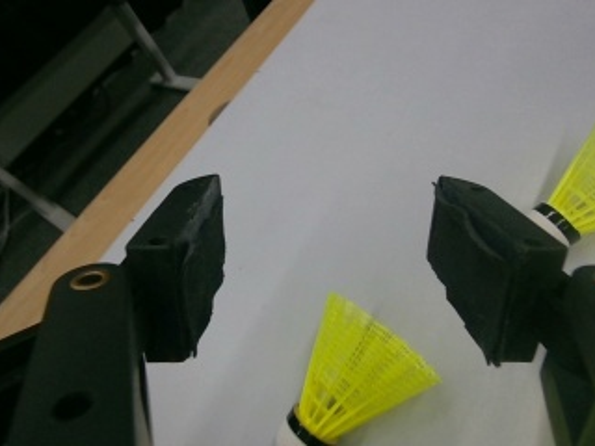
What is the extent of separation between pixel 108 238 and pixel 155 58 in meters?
1.54

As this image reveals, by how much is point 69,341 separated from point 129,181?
0.39 metres

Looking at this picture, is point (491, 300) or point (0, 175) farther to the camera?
point (0, 175)

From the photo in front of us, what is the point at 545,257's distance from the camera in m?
0.07

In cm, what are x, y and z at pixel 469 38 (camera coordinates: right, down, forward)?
(14.8, -15.9, 34.3)

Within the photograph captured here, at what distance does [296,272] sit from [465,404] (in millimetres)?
125

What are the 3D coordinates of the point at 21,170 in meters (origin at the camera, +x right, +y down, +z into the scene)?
(-1.111, -0.214, 1.625)

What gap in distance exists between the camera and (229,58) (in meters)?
0.49

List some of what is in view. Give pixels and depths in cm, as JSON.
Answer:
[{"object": "shuttlecock", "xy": [357, 372], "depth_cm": 18.8}]

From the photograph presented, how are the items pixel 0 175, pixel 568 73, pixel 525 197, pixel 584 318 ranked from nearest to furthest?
1. pixel 584 318
2. pixel 525 197
3. pixel 568 73
4. pixel 0 175

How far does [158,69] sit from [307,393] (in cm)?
179.7

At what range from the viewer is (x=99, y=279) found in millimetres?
76

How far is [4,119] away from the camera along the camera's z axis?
1380 millimetres

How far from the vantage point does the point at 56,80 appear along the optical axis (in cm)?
147.0

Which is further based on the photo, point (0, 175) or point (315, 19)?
point (0, 175)

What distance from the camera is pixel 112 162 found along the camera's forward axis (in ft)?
5.37

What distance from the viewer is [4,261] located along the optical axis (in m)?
1.56

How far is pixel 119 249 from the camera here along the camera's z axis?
0.34 metres
